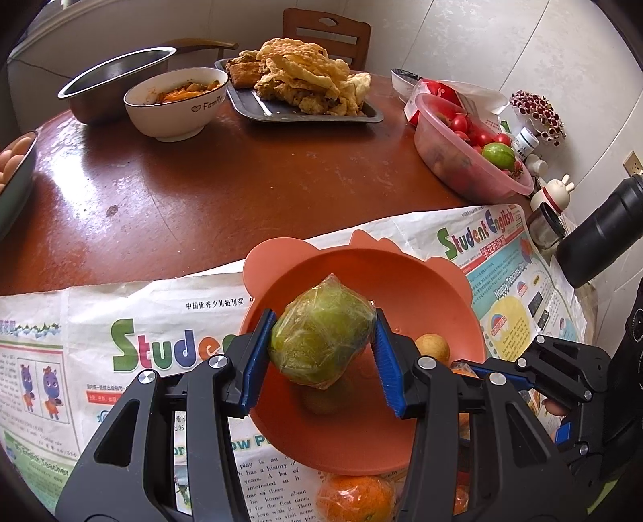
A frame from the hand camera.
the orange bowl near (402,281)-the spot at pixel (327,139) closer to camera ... The orange bowl near (402,281)
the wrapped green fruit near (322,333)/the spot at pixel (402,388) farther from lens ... The wrapped green fruit near (322,333)
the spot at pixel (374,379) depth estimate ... 136 mm
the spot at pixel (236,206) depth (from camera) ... 182 mm
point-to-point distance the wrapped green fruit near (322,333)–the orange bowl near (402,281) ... 94 mm
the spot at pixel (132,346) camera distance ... 103 mm
